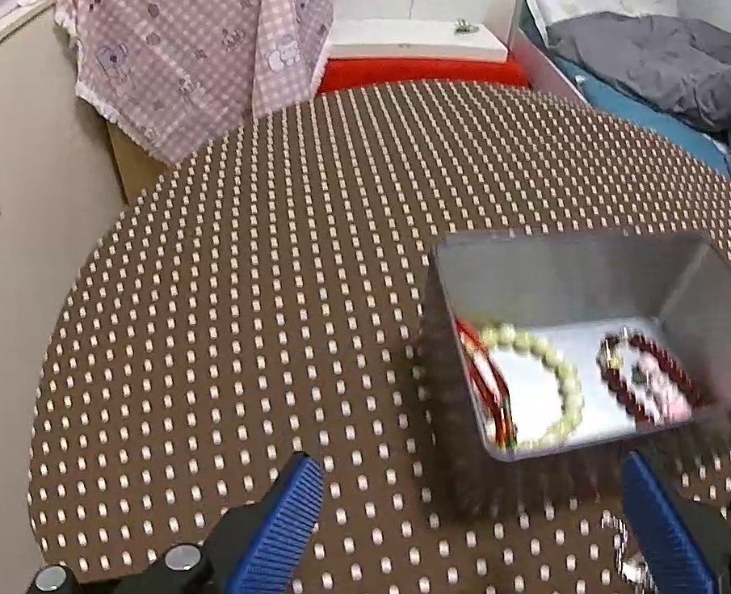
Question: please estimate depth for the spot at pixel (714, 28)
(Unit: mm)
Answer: 1200 millimetres

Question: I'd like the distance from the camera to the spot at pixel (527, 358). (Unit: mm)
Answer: 229 millimetres

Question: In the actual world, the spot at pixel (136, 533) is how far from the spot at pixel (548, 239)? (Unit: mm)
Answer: 210 millimetres

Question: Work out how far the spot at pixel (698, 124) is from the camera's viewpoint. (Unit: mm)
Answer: 1017 millimetres

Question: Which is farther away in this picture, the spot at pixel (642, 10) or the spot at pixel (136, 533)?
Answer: the spot at pixel (642, 10)

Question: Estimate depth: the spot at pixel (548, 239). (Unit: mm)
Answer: 193 millimetres

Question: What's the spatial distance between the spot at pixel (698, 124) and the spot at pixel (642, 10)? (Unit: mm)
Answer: 807 millimetres

